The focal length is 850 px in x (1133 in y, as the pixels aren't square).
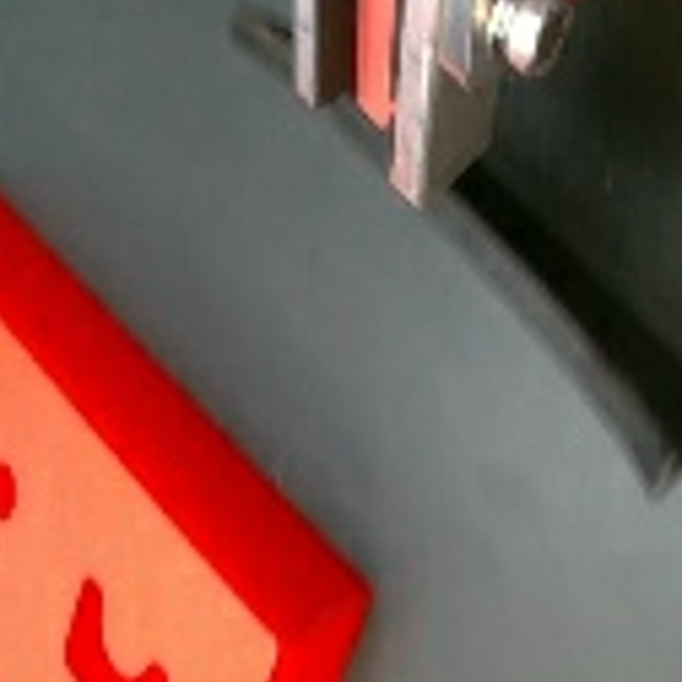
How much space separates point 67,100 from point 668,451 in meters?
0.268

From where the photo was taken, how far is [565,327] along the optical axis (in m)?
0.169

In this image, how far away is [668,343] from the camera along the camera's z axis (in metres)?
0.207

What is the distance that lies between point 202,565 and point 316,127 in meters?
0.109

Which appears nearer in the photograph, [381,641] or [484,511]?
[484,511]

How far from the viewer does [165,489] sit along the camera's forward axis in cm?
25.5

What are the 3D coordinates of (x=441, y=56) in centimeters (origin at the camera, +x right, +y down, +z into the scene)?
(1.4, -3.0, 11.8)

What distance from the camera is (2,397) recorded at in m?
0.284

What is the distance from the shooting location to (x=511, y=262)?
0.178 meters

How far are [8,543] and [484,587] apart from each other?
6.19 inches

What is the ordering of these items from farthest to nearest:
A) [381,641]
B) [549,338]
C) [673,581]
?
[381,641] → [673,581] → [549,338]

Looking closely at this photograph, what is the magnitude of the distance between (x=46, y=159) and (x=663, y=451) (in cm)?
27.5

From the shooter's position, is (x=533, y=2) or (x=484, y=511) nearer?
(x=533, y=2)

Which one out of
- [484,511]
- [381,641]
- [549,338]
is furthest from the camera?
[381,641]

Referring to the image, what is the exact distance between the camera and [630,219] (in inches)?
8.34

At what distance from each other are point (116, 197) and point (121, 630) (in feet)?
0.418

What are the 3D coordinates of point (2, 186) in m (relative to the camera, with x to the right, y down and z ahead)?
(-0.146, -0.050, 0.361)

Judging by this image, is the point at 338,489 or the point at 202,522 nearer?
the point at 202,522

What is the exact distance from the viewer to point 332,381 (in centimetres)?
27.2

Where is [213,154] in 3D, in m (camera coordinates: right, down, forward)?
(-0.045, -0.049, 0.296)

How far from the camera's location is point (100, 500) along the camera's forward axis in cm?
25.9

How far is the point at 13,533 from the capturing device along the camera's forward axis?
283mm

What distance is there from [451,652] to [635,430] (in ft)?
0.377
